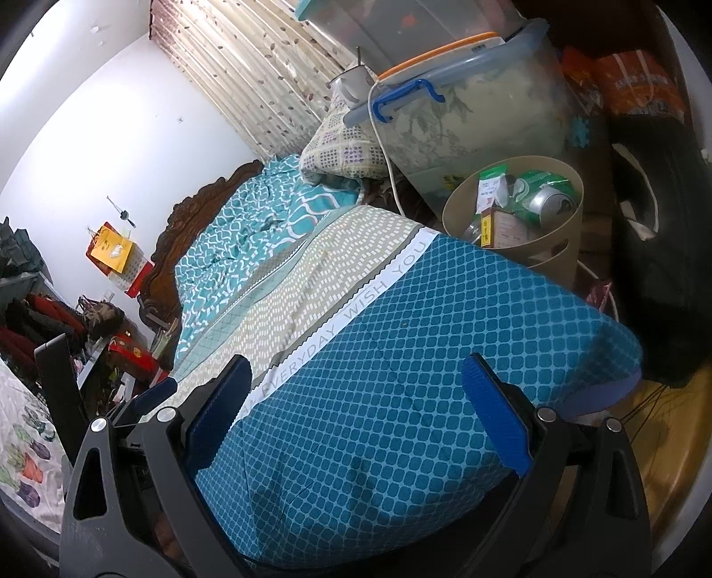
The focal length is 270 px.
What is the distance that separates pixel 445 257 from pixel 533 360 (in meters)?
0.165

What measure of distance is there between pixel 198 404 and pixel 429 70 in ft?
1.648

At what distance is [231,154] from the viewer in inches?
86.43

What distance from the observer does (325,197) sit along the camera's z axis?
33.23 inches

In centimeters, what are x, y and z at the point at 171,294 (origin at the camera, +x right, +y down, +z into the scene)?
(-161.5, 6.8, 200.8)

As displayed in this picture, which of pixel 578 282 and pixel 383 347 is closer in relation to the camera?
pixel 383 347

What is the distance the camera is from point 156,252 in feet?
6.297

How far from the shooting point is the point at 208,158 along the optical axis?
2.083 m

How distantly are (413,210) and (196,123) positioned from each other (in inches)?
95.70

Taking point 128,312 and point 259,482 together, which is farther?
point 128,312

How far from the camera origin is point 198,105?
1.881 metres

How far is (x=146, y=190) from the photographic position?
1.802 metres

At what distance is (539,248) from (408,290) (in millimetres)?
164

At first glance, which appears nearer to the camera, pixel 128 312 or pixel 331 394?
pixel 331 394

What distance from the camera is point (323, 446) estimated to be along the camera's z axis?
23.6cm

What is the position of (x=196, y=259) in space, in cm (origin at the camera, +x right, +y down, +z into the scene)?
(-125.8, -21.1, 188.7)

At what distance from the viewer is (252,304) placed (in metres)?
0.677

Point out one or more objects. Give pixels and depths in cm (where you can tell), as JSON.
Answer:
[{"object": "black bag", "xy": [654, 266]}, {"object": "tan waste bin", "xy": [552, 258], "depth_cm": 26.9}, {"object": "green drink can", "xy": [545, 197], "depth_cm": 23.9}, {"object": "small box", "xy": [502, 229], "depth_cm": 29.6}]
